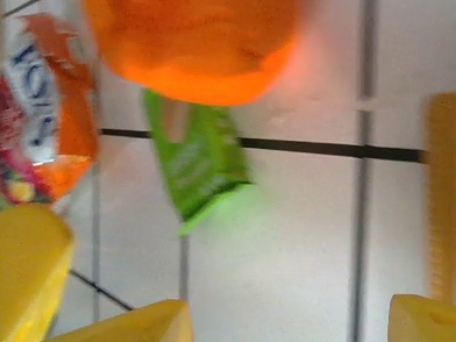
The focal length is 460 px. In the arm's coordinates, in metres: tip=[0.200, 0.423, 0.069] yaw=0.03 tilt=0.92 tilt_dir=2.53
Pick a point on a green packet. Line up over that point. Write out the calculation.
Green packet: at (201, 154)
Where the gripper would land: (427, 275)
Error right in the picture ~ -0.085 m
Error up in the picture ~ 0.038 m
Picture right, in the arm's axes = (cos(yaw), sin(yaw)) = (cos(0.03), sin(0.03)) = (1.000, 0.030)
Picture up, in the arm's axes = (-sin(yaw), cos(yaw)) = (-0.030, 1.000)
Move = error right * picture right + error up * picture up = -0.085 * (1.000, 0.030) + 0.038 * (-0.030, 1.000) = (-0.086, 0.035) m
Target = tip + move = (0.200, 0.423) + (-0.086, 0.035) = (0.114, 0.458) m
Length of the move = sqrt((-0.086)**2 + 0.035**2) = 0.093 m
Lined up before moving (within 0.02 m)? 0.093 >= 0.02, so no
